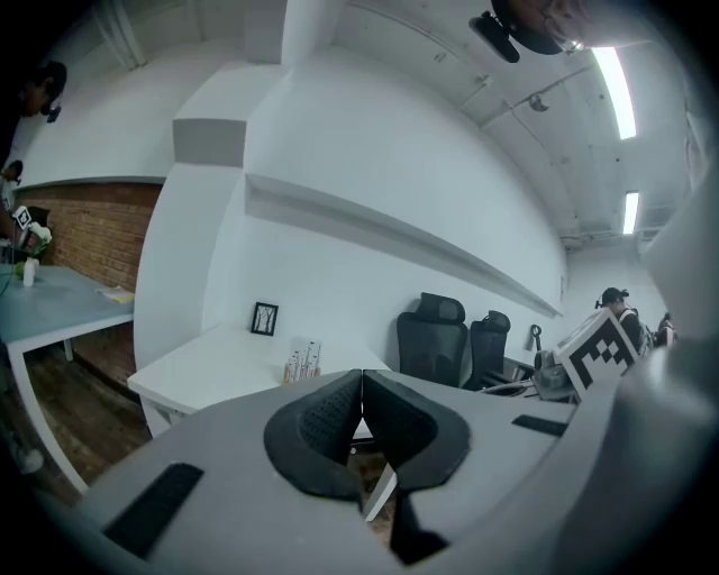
Question: So is point (314, 361) further from the camera than 900mm, would you say?
Answer: no

Question: Is point (456, 416) more remote from the camera than point (392, 208)?
Answer: no

Question: How far are point (404, 343) and point (392, 208) from each other, in mm?
Answer: 761

Question: Range to point (404, 343), in mm?
Answer: 951

Question: Need the closer of point (392, 275) and point (306, 306) to the camera.
Answer: point (306, 306)

Question: Give the 3D distance separating point (314, 361) and point (392, 275). Report lengths in mm.
Answer: 719

Question: Point (467, 368) is less than 2000mm from camera, true?
Answer: yes

Question: What is the Euclidean distance between point (467, 368) and point (456, 416), in mm?
Answer: 1484

